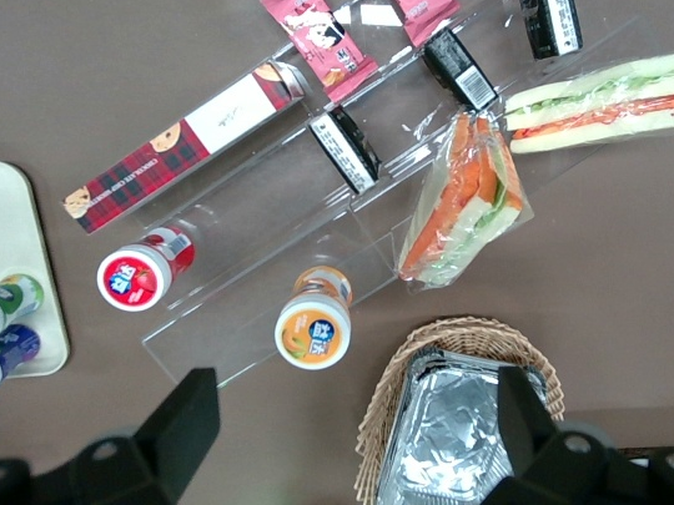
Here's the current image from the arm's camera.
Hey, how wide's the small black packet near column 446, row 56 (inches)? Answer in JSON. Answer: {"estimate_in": 1.3}
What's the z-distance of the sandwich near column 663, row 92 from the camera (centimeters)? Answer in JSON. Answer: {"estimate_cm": 31.9}
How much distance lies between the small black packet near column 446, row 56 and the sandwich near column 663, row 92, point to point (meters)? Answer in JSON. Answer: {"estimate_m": 0.169}
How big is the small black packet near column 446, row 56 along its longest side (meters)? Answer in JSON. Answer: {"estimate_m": 0.074}
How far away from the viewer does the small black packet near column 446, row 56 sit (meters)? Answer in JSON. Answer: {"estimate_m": 0.405}
